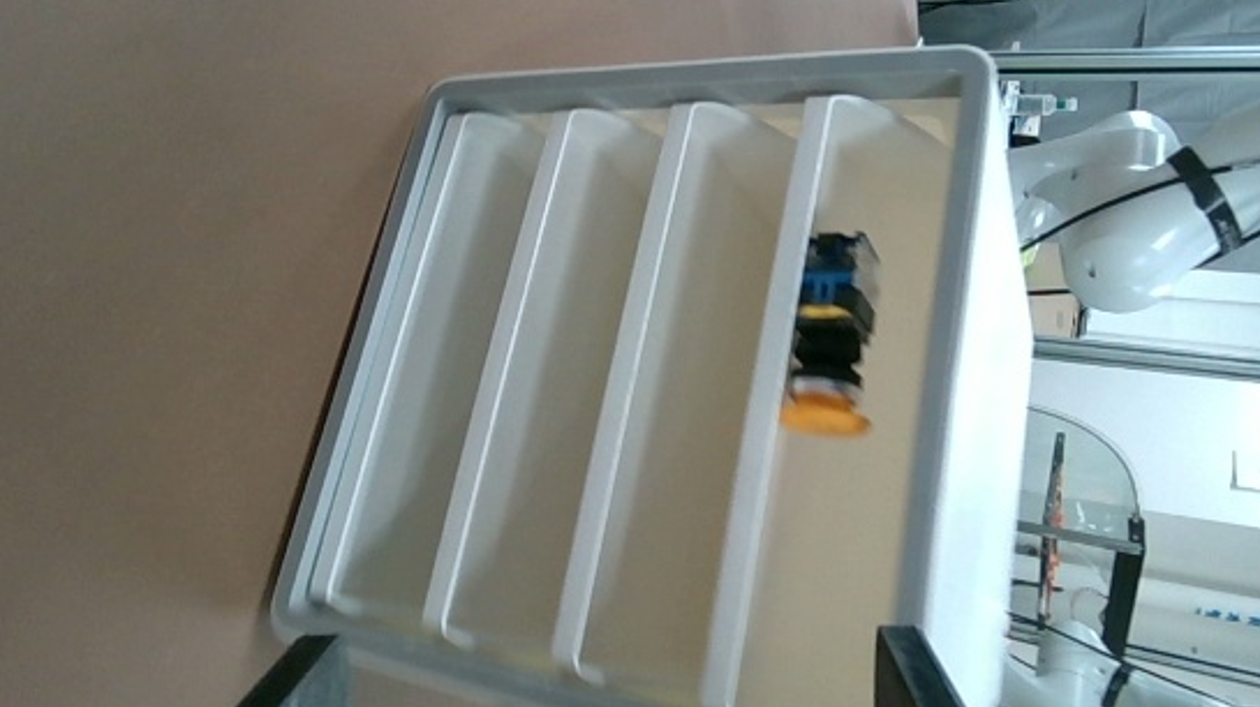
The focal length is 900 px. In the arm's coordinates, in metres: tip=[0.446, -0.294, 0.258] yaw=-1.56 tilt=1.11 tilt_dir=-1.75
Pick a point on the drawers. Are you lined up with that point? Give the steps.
Drawers: pixel (620, 467)
Going straight down, the gripper lands: left of the image
Error right in the image: about 0.180 m
Error up in the image: about -0.059 m
Image right, in the arm's axes = (cos(yaw), sin(yaw)) = (cos(-1.56), sin(-1.56)) = (0.011, -1.000)
Image up, in the arm's axes = (-sin(yaw), cos(yaw)) = (1.000, 0.011)
Move = error right * image right + error up * image up = 0.180 * (0.011, -1.000) + (-0.059) * (1.000, 0.011) = (-0.057, -0.181) m
Target = tip + move = (0.446, -0.294) + (-0.057, -0.181) = (0.389, -0.475) m
Distance to move = sqrt((-0.057)^2 + (-0.181)^2) = 0.190 m
Lined up (within 0.02 m)? 0.190 >= 0.02, so no
